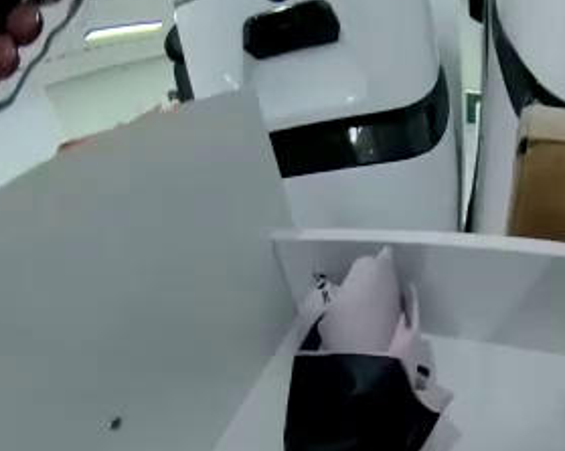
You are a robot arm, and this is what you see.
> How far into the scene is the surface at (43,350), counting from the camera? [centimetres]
roughly 10.8 centimetres
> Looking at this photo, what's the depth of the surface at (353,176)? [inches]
roughly 25.3 inches
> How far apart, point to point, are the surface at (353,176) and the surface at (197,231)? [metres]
roughly 0.503 metres
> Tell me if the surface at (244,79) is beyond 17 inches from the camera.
yep
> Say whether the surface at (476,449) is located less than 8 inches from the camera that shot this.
yep
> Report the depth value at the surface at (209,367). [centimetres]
roughly 18.6 centimetres
